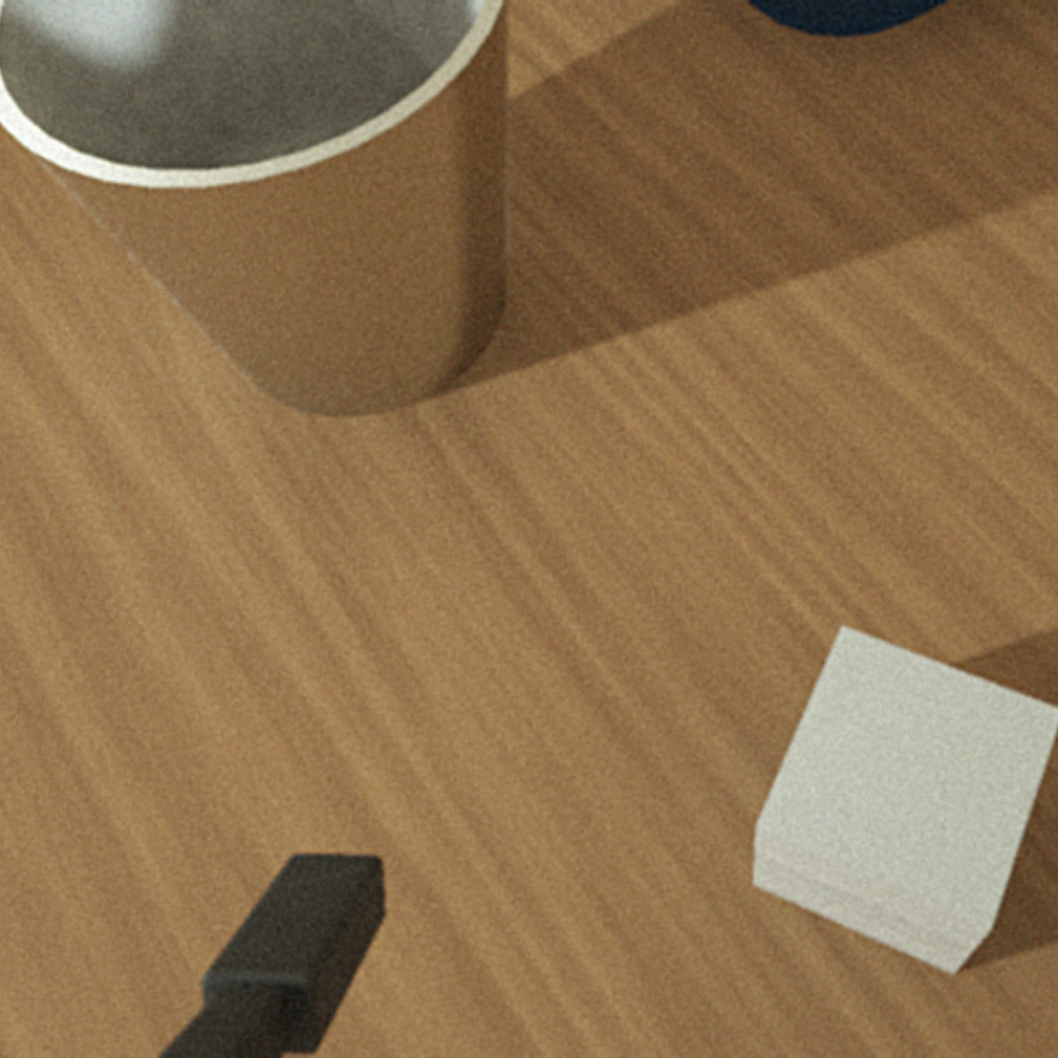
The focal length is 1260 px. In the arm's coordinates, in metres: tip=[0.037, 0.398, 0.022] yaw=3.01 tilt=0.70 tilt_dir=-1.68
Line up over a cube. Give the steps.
Cube: at (904, 799)
Spot straight below the gripper: (784, 1022)
Error right in the picture: about 0.016 m
Error up in the picture: about 0.024 m
Picture right, in the arm's axes = (cos(yaw), sin(yaw)) = (cos(3.01), sin(3.01)) = (-0.991, 0.131)
Picture up, in the arm's axes = (-sin(yaw), cos(yaw)) = (-0.131, -0.991)
Move = error right * picture right + error up * picture up = 0.016 * (-0.991, 0.131) + 0.024 * (-0.131, -0.991) = (-0.019, -0.022) m
Goal = tip + move = (0.037, 0.398) + (-0.019, -0.022) = (0.018, 0.376) m
Distance to move = sqrt((-0.019)^2 + (-0.022)^2) = 0.029 m
Already lined up (within 0.02 m)? 0.029 >= 0.02, so no
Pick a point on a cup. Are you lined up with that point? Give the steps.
Cup: at (307, 239)
Spot straight below the gripper: (784, 1022)
Error right in the picture: about -0.073 m
Error up in the picture: about 0.105 m
Picture right, in the arm's axes = (cos(yaw), sin(yaw)) = (cos(3.01), sin(3.01)) = (-0.991, 0.131)
Picture up, in the arm's axes = (-sin(yaw), cos(yaw)) = (-0.131, -0.991)
Move = error right * picture right + error up * picture up = -0.073 * (-0.991, 0.131) + 0.105 * (-0.131, -0.991) = (0.059, -0.114) m
Goal = tip + move = (0.037, 0.398) + (0.059, -0.114) = (0.096, 0.284) m
Distance to move = sqrt(0.059^2 + (-0.114)^2) = 0.128 m
Lined up (within 0.02 m)? 0.128 >= 0.02, so no
